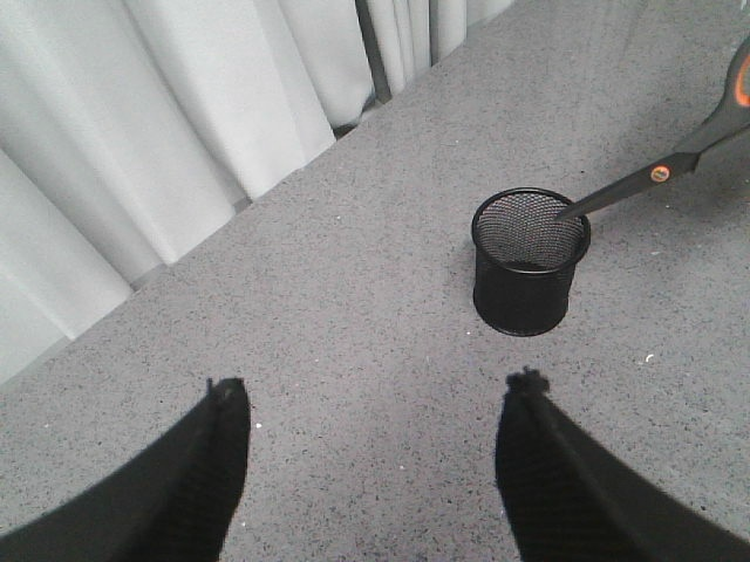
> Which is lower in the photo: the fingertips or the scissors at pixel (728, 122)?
The fingertips
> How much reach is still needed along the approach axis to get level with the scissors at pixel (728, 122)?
Approx. 24.8 cm
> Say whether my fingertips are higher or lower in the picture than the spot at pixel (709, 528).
Higher
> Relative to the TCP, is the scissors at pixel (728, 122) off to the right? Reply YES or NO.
YES
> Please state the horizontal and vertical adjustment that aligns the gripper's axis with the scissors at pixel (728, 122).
21.0 cm right, then 2.6 cm up
